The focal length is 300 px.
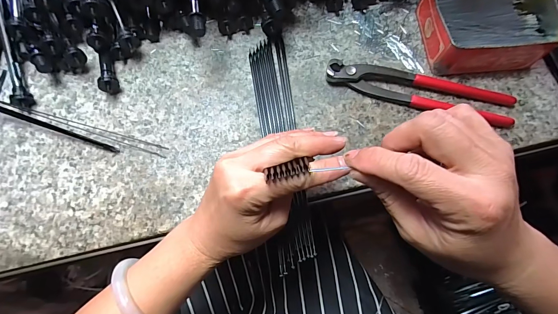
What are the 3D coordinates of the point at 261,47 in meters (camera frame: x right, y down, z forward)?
(-0.019, -0.126, 0.345)

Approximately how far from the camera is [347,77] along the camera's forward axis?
0.316 meters

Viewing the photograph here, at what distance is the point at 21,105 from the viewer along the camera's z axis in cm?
32.8

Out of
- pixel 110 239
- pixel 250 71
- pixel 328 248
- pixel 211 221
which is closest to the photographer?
pixel 211 221

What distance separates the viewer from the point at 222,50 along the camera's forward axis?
349 mm

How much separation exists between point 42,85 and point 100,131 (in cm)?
9.5

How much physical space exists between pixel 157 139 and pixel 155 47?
0.116 meters

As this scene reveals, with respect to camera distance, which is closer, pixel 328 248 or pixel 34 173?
pixel 34 173

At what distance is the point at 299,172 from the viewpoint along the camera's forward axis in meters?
0.200

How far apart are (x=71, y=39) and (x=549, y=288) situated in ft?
1.545

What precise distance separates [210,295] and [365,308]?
0.205 meters

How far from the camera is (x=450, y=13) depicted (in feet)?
1.044

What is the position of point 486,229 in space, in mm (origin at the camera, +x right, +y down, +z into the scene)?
(102, 35, 146)

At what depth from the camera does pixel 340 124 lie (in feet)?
1.044

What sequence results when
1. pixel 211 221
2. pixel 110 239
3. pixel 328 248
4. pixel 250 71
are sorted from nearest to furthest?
pixel 211 221 → pixel 110 239 → pixel 250 71 → pixel 328 248

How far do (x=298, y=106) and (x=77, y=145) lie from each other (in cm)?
23.3

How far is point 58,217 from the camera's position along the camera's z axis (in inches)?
11.89

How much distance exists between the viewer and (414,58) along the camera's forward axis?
33.6 cm

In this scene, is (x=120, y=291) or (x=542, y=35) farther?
(x=542, y=35)

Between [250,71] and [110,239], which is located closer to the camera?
[110,239]

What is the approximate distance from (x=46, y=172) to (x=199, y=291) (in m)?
0.230

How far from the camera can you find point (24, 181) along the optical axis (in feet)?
1.029

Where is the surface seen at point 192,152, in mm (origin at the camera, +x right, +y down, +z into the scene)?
(-88, -5, 315)
